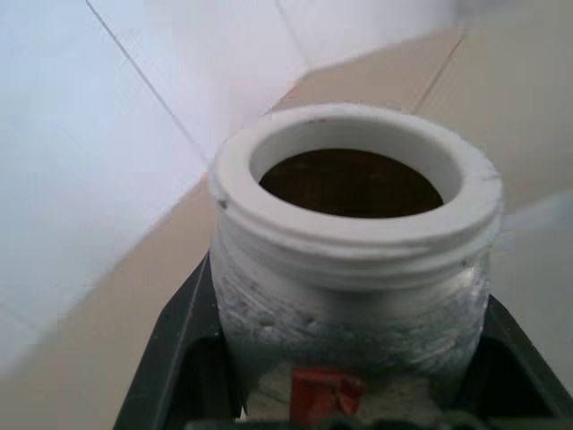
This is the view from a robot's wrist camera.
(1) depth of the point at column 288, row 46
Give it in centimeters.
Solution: 81.1 centimeters
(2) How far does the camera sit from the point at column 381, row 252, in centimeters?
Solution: 4.8 centimeters
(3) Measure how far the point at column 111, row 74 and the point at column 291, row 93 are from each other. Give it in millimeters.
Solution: 341 millimeters
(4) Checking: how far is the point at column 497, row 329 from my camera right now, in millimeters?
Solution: 62 millimeters
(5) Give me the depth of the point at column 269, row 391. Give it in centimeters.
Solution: 6.0 centimeters
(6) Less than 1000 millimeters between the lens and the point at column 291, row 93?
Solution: Yes
